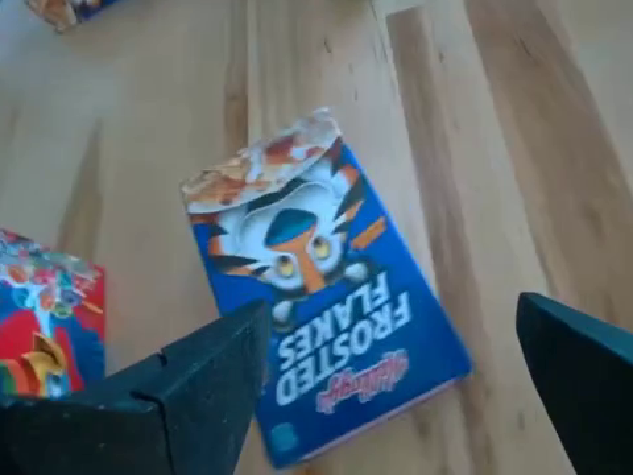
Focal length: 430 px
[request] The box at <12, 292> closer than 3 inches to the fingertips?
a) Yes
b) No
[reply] b)
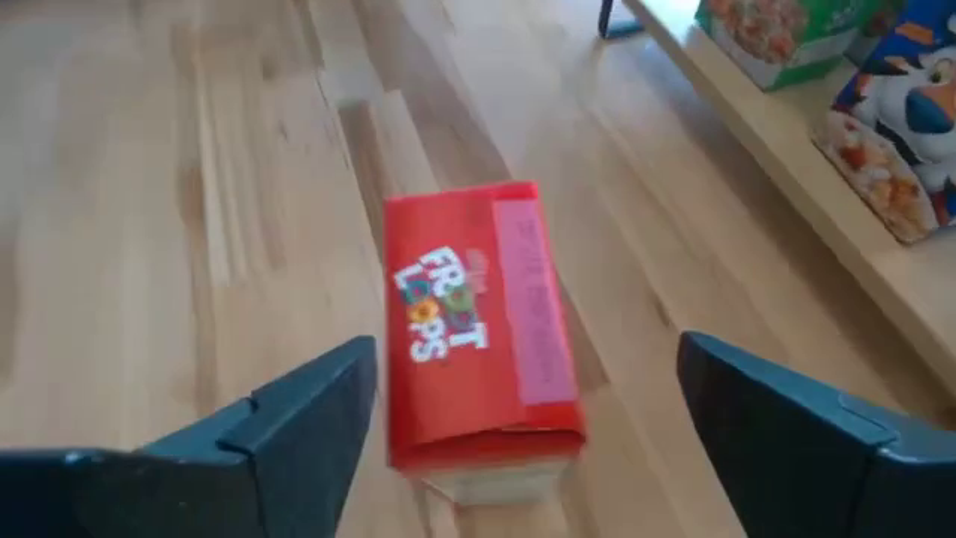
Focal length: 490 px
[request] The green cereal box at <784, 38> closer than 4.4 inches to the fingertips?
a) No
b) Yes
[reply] a)
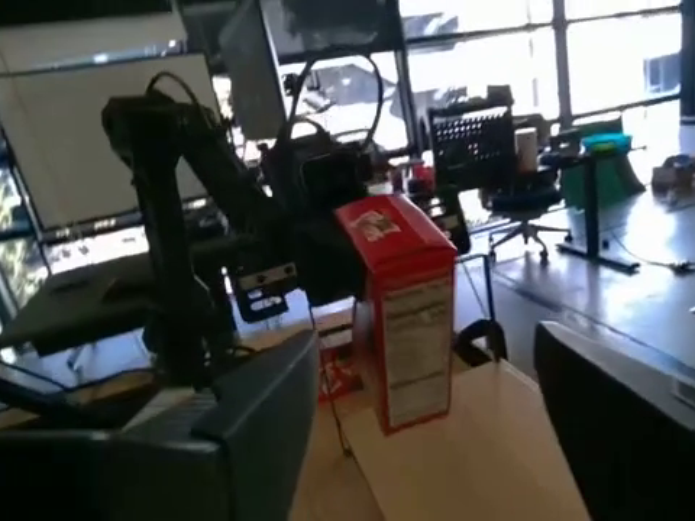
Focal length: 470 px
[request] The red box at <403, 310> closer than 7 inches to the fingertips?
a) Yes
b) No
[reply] a)
